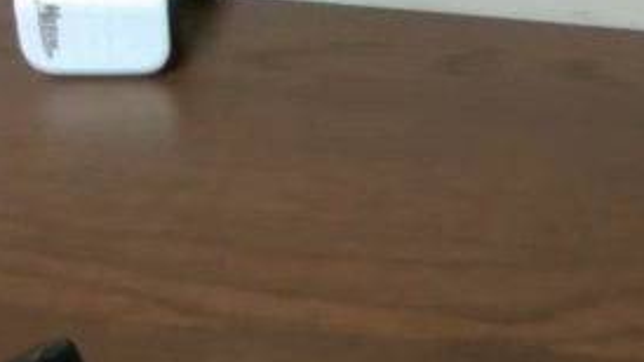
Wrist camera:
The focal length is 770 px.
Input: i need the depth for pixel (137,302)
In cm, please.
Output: About 34.7 centimetres.
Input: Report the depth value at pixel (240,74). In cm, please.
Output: About 51.6 centimetres.
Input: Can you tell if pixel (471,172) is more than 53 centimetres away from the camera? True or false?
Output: False.
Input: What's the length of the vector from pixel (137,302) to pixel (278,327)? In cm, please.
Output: About 6.3 centimetres.
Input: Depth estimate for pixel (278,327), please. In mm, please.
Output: About 329 millimetres.
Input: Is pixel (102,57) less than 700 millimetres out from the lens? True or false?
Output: True.
